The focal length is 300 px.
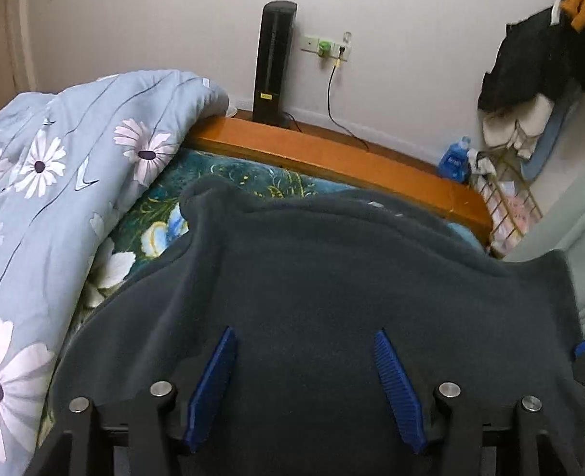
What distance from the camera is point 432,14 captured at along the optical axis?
1.005 meters

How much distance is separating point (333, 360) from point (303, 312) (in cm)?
2.7

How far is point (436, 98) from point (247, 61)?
1028 millimetres

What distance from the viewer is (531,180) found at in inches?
47.90

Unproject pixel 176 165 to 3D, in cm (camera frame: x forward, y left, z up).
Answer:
(52.6, 22.3, 13.9)

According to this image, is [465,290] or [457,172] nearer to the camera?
[465,290]

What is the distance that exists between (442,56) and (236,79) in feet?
3.624

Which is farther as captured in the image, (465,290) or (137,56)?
(137,56)

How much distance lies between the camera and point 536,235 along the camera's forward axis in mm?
833

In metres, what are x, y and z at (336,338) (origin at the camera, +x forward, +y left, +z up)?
(0.127, -0.020, -0.045)

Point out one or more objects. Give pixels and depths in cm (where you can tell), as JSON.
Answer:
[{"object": "light blue flowered quilt", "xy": [8, 212]}, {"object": "clothes rack", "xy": [562, 58]}, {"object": "dark grey fleece garment", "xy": [321, 299], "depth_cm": 14.1}]

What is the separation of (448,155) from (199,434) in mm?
1786

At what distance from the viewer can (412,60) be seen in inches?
48.07

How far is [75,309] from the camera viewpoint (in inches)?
12.65

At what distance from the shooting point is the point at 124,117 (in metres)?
0.439

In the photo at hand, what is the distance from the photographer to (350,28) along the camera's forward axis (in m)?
1.172

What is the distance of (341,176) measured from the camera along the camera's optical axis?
56.5 centimetres

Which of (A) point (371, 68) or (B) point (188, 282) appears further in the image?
(A) point (371, 68)
